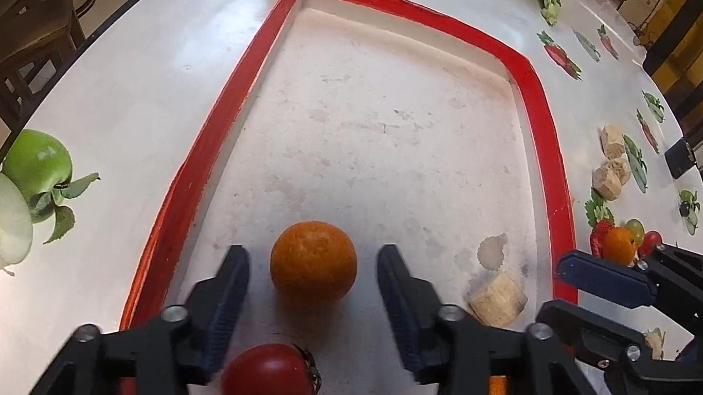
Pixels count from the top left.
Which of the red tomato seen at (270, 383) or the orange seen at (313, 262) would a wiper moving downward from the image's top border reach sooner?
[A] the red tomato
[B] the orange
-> B
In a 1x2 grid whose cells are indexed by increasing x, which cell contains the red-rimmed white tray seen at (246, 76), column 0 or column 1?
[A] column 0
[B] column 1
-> A
